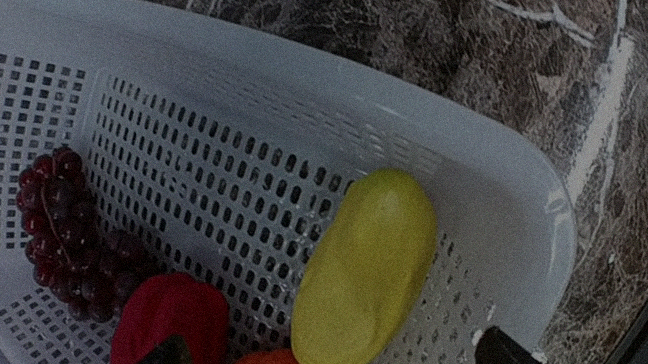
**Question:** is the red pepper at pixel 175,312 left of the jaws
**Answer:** yes

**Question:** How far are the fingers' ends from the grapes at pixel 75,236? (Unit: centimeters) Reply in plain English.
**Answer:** Around 22.4 cm to the grapes at pixel 75,236.

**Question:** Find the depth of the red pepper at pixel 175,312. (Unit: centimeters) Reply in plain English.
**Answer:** Depth: 19.0 cm.

